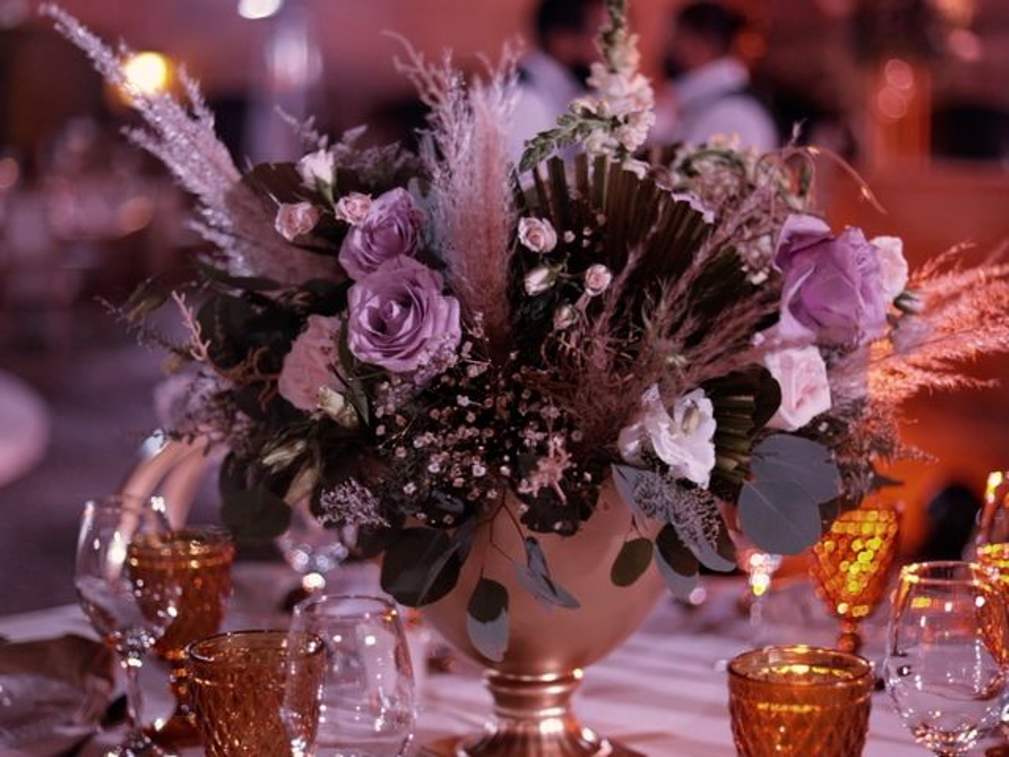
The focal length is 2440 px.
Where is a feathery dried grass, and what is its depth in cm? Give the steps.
Location: (472, 180)
Edge pixels: (446, 54), (497, 354)
Size in pixels = √((497 - 446)² + (354 - 54)²) = 304 px
Real size ≈ 18.8 cm
Depth = focal length × real size / size in pixels = 2440 × 18.8 / 304 = 150.9 cm
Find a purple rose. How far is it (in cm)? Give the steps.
Location: (828, 284)
Edge pixels: (796, 215), (855, 343)
Size in pixels = √((855 - 796)² + (343 - 215)²) = 141 px
Real size ≈ 8.9 cm
Depth = focal length × real size / size in pixels = 2440 × 8.9 / 141 = 154.0 cm
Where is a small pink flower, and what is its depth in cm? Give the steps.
Location: (311, 365)
Edge pixels: (297, 407), (327, 317)
Size in pixels = √((327 - 297)² + (407 - 317)²) = 95 px
Real size ≈ 6.2 cm
Depth = focal length × real size / size in pixels = 2440 × 6.2 / 95 = 159.2 cm
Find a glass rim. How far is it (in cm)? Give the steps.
Location: (814, 660)
Edge pixels: (730, 661), (871, 669)
Size in pixels = √((871 - 730)² + (669 - 661)²) = 141 px
Real size ≈ 8.4 cm
Depth = focal length × real size / size in pixels = 2440 × 8.4 / 141 = 145.4 cm
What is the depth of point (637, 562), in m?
1.57
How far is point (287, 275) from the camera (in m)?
1.65
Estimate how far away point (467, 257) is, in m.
1.51
